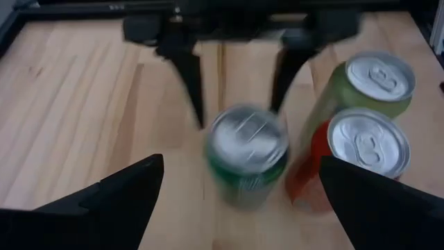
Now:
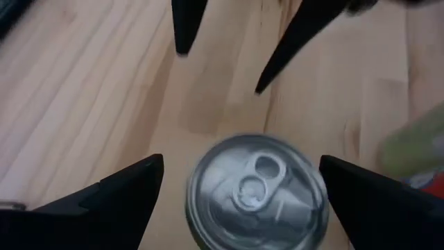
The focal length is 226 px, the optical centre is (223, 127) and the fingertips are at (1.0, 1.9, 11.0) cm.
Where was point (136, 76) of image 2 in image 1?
[107, 113]
